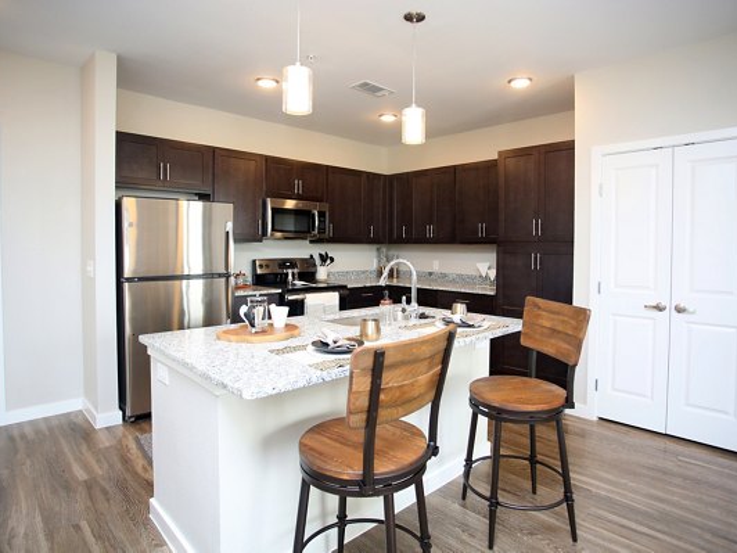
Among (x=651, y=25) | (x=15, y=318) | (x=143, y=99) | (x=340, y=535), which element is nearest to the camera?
(x=340, y=535)

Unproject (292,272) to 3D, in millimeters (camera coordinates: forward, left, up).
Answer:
(5350, 868, 48)

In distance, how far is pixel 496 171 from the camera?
4.80 metres

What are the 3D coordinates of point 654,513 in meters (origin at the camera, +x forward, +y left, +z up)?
(2.30, -1.46, -1.21)

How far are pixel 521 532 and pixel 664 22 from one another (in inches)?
120

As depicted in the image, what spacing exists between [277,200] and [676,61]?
361cm

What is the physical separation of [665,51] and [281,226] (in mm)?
3632

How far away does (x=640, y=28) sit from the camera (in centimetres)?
286

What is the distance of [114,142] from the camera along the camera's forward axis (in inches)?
139

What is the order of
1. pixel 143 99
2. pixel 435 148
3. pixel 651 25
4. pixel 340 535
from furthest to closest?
pixel 435 148 > pixel 143 99 > pixel 651 25 > pixel 340 535

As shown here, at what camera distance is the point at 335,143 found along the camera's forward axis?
19.3ft

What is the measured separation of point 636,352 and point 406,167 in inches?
151

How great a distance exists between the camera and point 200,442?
1.83 meters

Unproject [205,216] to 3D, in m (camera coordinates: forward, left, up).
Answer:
(3.89, 1.35, 0.50)

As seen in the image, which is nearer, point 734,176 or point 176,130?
point 734,176

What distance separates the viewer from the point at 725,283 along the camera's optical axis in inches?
118

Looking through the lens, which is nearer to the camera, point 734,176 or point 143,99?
point 734,176

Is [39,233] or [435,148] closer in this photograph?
[39,233]

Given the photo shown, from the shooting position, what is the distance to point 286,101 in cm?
213

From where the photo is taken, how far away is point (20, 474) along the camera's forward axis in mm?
2763

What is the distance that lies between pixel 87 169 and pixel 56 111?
1.79ft

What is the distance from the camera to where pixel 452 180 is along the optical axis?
5.24m

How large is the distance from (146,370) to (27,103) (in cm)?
221
